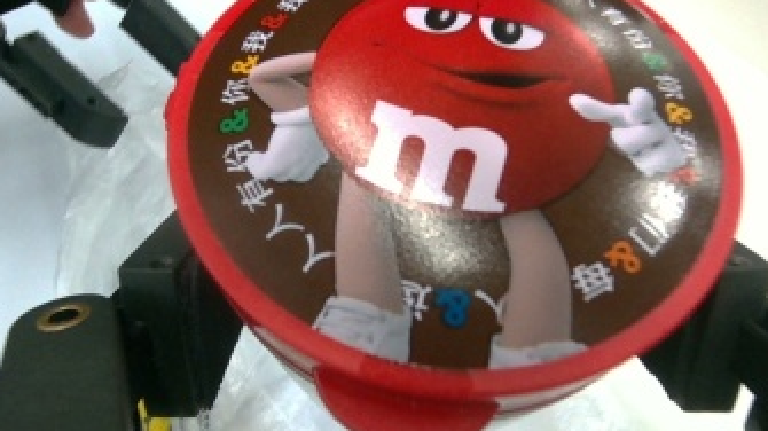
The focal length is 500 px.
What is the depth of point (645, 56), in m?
0.080
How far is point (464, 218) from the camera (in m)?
0.064
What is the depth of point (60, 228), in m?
0.297
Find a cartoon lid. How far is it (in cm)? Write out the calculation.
Location: (452, 152)
Edges: (170, 152), (737, 152)
Span in the image = 737 - 170 = 567 px
Actual span ≈ 8.0 cm
Depth = focal length · actual span / span in the image = 500 · 8.0 / 567 = 7.1 cm
